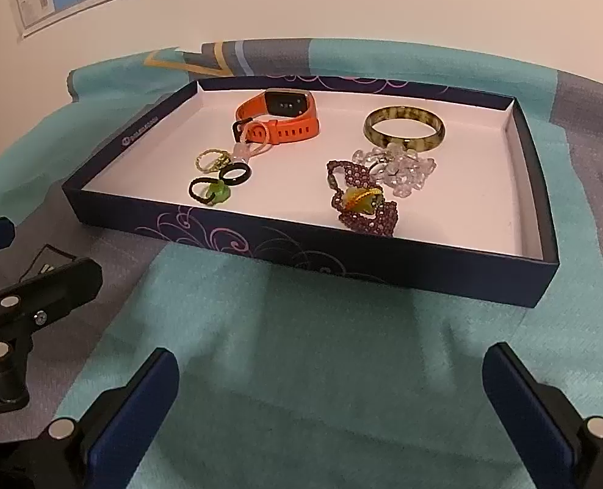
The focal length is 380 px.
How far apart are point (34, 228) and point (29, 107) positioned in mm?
631

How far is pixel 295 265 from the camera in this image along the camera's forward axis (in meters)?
0.185

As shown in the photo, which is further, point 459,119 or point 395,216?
point 459,119

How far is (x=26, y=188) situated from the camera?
0.979 ft

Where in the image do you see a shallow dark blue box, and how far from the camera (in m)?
(314, 252), 0.173 m

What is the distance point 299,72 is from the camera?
374 millimetres

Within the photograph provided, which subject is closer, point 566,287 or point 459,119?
point 566,287

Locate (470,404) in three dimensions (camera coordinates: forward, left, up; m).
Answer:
(0.125, -0.064, -0.062)

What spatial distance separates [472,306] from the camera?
0.157 m

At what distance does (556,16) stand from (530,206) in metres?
0.230

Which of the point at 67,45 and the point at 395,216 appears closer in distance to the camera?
the point at 395,216

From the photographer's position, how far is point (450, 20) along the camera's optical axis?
29.3cm

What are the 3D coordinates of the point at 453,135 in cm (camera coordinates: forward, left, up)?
(26.3, -11.7, 8.5)

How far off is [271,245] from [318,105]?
18.0 centimetres

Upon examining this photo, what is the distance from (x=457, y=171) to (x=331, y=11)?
232mm

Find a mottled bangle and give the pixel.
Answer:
(403, 126)

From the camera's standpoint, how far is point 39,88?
58.3cm

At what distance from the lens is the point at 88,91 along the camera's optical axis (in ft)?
1.622

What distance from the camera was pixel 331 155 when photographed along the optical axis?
256 millimetres

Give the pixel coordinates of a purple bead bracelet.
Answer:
(364,197)

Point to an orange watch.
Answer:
[279,114]
